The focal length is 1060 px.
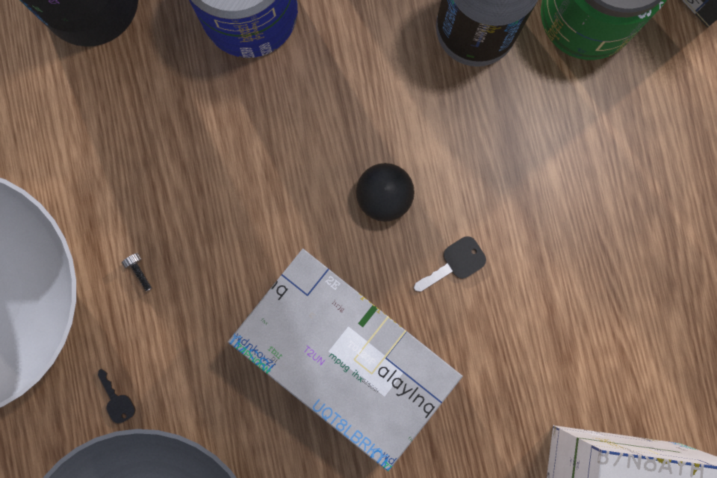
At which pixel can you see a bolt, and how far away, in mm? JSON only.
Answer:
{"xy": [137, 269], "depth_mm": 779}

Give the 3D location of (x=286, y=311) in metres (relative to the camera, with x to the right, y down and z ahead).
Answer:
(-0.049, 0.049, 0.716)

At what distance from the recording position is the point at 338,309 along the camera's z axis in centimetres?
71.6

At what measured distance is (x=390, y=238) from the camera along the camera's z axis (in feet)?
2.595

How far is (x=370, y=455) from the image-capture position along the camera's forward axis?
0.708 meters

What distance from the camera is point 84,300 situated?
2.582 ft

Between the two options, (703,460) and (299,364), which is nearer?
(703,460)

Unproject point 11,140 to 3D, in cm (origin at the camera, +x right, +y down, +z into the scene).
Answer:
(-26.1, -7.5, 79.7)

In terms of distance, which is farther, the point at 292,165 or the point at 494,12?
the point at 292,165

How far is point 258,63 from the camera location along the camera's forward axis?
802 millimetres

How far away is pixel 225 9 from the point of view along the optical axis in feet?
2.273

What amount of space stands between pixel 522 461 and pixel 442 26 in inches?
12.74

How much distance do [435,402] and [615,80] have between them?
28.6 centimetres

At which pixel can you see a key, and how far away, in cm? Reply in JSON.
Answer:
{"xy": [116, 401], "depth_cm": 77.7}

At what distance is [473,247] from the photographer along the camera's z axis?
78.7 centimetres

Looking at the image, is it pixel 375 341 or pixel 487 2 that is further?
pixel 375 341

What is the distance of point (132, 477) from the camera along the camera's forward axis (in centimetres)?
77.0

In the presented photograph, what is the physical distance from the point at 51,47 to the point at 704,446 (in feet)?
1.877

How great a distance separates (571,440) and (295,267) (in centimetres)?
21.9
